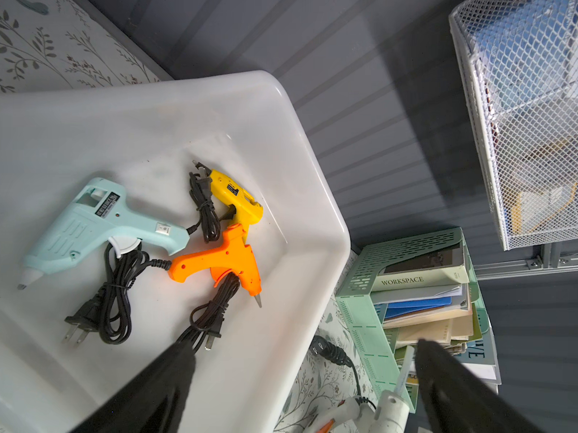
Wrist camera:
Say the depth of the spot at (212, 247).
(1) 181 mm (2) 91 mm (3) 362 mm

3

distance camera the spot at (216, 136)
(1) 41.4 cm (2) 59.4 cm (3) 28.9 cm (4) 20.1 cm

1

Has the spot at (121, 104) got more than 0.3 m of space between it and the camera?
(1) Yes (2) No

2

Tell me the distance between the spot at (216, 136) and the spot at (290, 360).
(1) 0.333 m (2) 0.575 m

1

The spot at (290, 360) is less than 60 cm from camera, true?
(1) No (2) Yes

2

